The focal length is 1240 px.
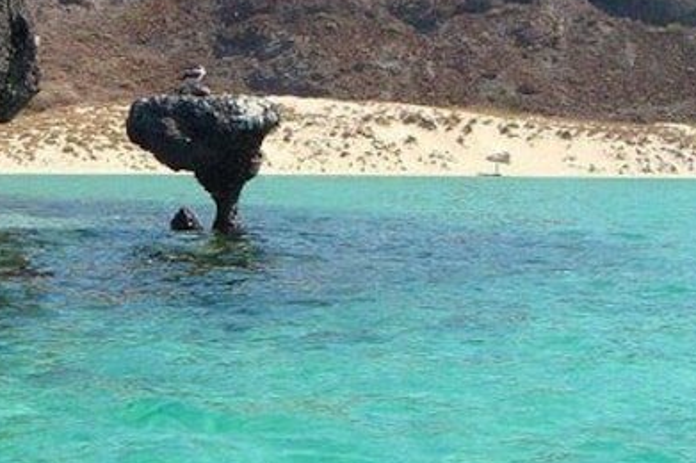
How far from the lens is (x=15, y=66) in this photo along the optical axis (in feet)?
74.5

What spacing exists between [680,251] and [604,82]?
56.8 metres

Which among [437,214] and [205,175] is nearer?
[205,175]

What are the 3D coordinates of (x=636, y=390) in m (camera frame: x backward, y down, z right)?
(-8.92, 1.10, 1.99)

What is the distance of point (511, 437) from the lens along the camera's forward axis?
742cm

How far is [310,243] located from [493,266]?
3556 mm

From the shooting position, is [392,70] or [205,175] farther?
[392,70]

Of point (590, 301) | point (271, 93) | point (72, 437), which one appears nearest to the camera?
point (72, 437)

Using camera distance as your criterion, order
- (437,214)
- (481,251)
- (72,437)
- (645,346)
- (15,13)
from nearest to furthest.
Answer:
(72,437) < (645,346) < (481,251) < (15,13) < (437,214)

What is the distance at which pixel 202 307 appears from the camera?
39.7ft

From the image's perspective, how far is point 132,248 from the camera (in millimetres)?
17692

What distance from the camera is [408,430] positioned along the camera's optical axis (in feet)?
24.6

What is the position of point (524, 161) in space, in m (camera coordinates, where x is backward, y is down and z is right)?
(-54.08, -3.04, 7.50)

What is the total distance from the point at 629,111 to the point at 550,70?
6.75 m

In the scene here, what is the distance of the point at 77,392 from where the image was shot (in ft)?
26.6

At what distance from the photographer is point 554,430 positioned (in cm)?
764

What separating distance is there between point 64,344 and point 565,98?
214 feet

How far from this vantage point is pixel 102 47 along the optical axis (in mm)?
73974

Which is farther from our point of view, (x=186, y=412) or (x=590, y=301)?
(x=590, y=301)

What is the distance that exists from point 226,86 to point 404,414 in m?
63.8

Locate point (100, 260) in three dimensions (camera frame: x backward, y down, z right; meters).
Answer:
(-15.93, 0.39, -3.22)

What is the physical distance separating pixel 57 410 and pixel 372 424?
194 cm

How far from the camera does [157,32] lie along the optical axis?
77722mm
